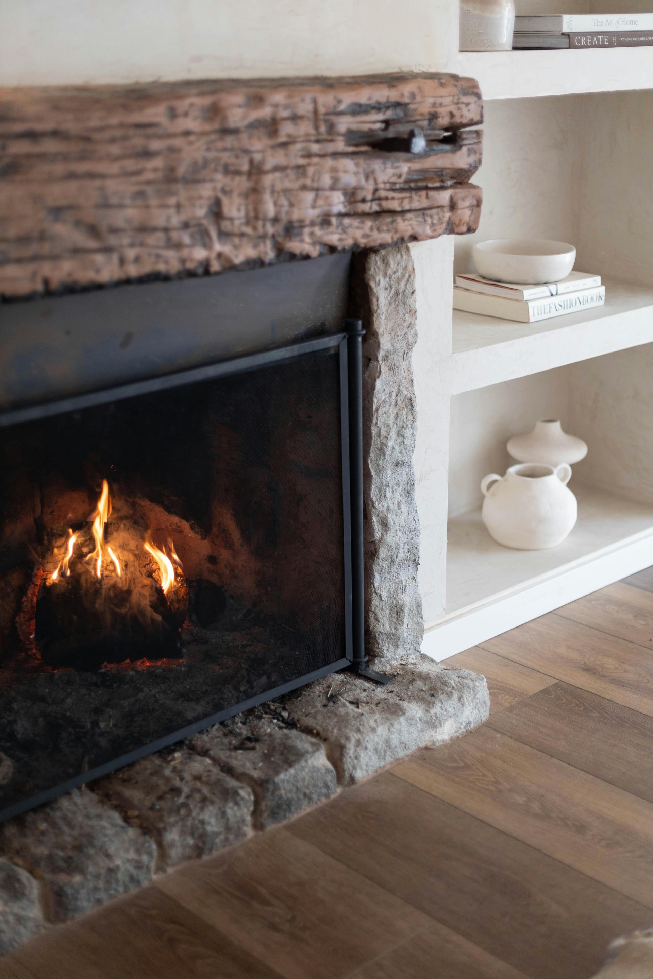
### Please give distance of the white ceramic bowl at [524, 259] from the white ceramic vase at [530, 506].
roughly 0.51m

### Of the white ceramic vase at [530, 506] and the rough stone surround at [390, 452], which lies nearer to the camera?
the rough stone surround

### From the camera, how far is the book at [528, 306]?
roughly 2.89m

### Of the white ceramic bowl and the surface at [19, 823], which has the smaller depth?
the surface at [19, 823]

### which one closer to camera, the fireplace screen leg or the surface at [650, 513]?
the fireplace screen leg

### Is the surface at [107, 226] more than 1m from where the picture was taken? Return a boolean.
true

